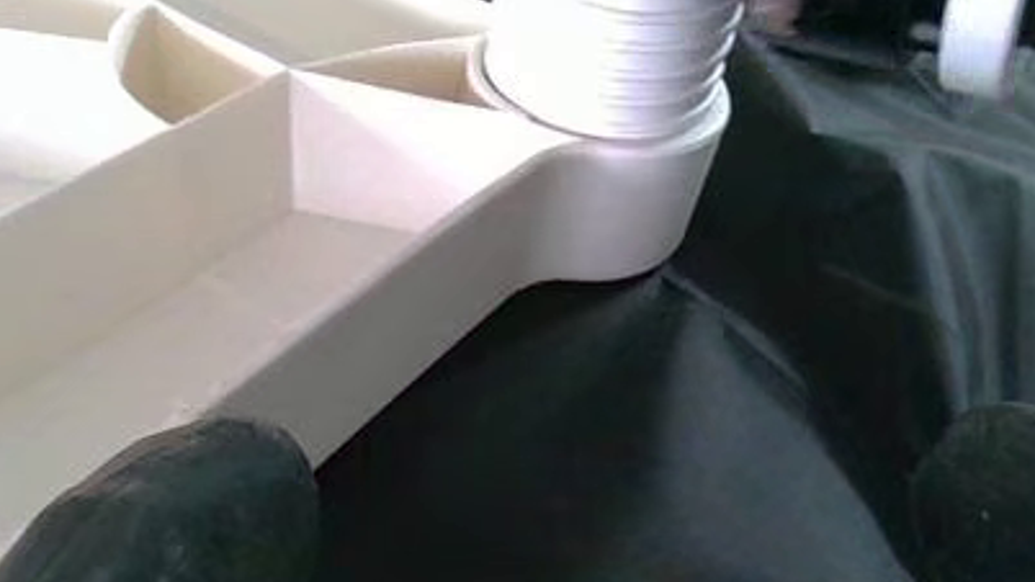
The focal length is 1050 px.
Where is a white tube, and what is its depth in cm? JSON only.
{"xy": [608, 52], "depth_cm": 17.3}
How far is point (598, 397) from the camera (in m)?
0.196
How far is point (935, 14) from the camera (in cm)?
14.0
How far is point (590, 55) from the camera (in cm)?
17.4
